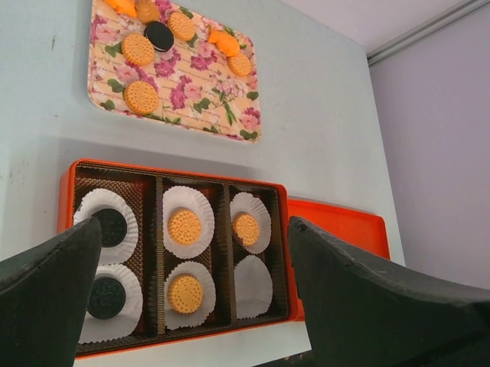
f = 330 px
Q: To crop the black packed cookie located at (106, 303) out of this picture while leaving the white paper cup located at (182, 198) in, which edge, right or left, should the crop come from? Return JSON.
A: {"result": "left"}
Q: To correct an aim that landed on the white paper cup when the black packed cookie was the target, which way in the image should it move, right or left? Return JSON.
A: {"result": "left"}
